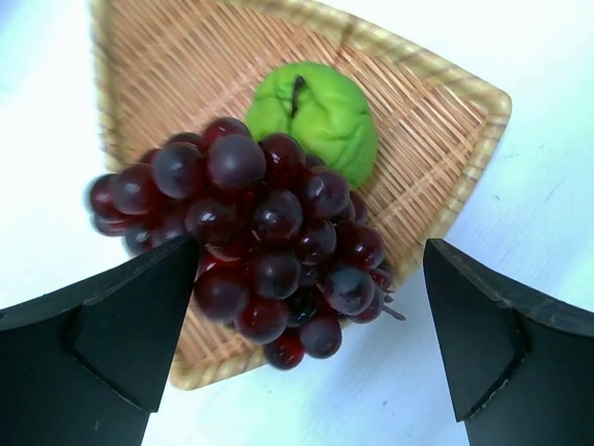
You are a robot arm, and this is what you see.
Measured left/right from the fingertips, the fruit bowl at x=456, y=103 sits 7.6 cm to the right.
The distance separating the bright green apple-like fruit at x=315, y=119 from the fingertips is 6.1 cm.
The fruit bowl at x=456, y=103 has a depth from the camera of 21.7 cm.
